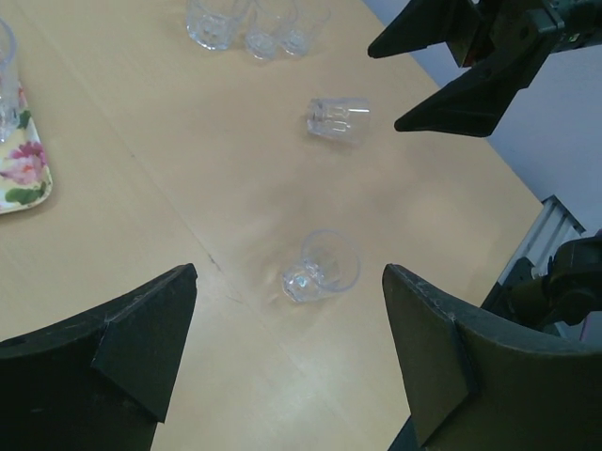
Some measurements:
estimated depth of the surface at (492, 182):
66 centimetres
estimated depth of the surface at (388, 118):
61 centimetres
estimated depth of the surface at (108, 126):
39 centimetres
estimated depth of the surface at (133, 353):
10 centimetres
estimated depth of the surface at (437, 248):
52 centimetres
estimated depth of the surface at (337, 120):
51 centimetres
